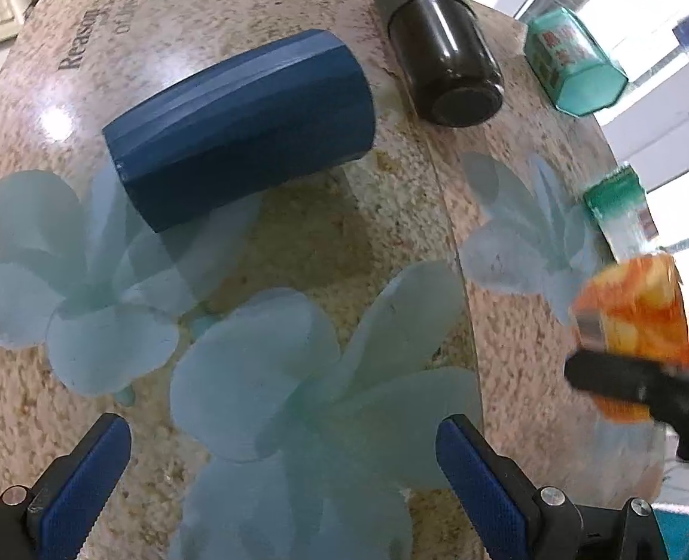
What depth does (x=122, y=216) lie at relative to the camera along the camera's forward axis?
0.167 meters

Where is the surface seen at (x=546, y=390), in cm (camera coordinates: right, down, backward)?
(14.7, 7.3, -22.5)

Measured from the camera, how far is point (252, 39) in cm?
22.7

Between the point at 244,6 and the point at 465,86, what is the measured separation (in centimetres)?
19.0

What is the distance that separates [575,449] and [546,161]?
0.806 feet

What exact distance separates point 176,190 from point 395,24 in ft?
0.684

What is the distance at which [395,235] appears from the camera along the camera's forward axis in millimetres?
214

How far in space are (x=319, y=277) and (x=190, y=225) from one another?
73 millimetres

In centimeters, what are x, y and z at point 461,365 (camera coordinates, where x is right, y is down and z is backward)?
(7.0, 4.9, -20.6)

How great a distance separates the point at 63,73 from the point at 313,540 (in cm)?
34.4

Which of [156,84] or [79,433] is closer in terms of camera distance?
[79,433]

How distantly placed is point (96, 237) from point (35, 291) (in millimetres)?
45

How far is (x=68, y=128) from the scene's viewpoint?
0.551 feet

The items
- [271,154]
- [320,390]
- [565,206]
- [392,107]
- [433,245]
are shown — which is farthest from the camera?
[565,206]

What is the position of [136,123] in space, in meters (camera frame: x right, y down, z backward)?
(-0.084, -0.068, -0.127)

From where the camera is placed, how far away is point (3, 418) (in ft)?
0.386

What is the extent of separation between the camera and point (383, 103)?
0.794ft

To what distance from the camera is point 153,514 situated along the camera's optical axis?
0.134 m

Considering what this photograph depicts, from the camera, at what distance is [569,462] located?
220 millimetres

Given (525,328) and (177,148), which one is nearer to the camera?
(177,148)

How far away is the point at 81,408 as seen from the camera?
0.447 ft

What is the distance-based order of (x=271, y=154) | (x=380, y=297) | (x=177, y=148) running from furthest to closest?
(x=380, y=297) > (x=271, y=154) > (x=177, y=148)

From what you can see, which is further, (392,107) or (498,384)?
(392,107)
